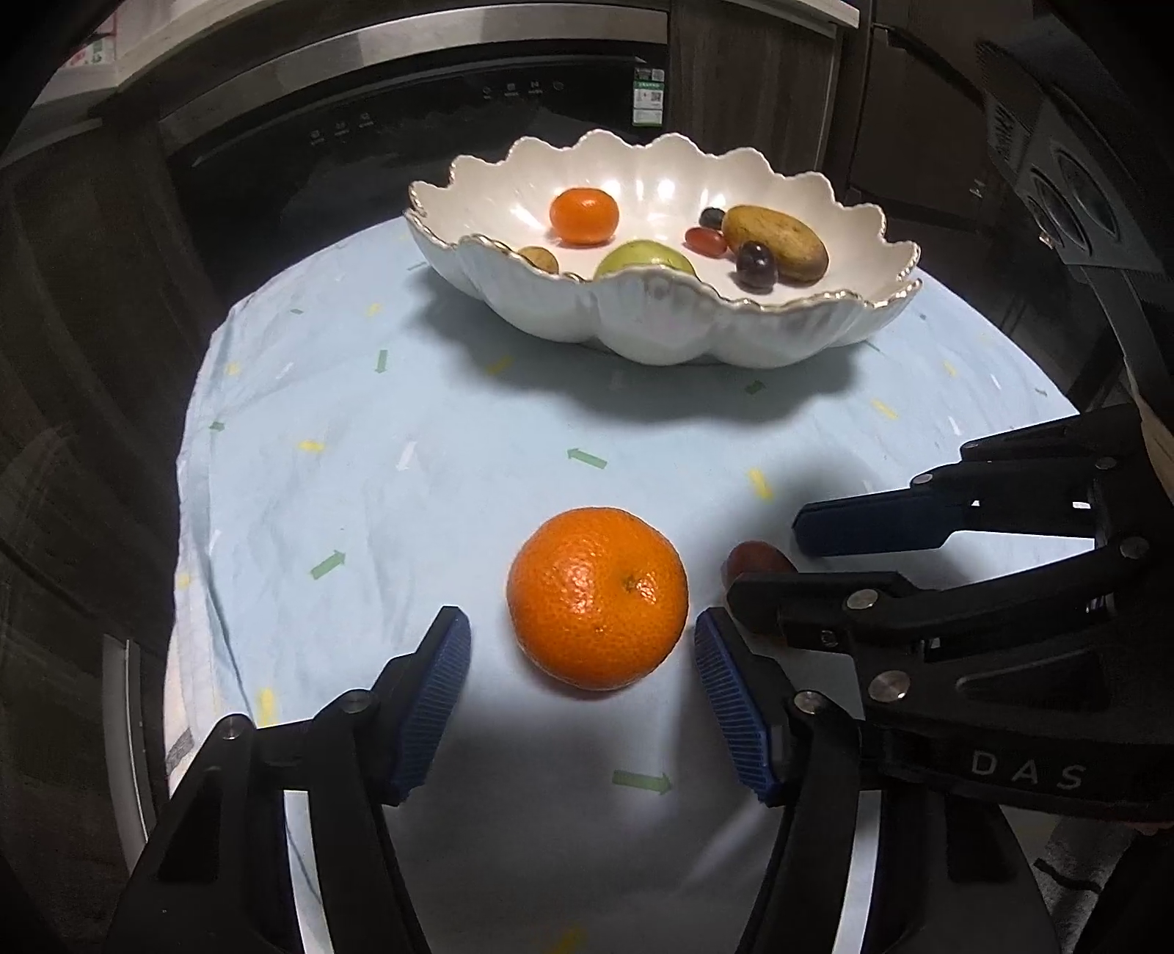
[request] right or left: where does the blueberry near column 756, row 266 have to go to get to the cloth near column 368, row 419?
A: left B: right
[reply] A
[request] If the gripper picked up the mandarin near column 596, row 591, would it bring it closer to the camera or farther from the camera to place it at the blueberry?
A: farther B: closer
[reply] A
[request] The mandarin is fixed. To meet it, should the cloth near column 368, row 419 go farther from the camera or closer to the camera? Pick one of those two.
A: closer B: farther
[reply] A
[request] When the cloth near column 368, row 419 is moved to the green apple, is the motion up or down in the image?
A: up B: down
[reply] A
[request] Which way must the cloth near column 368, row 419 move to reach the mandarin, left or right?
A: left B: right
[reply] B
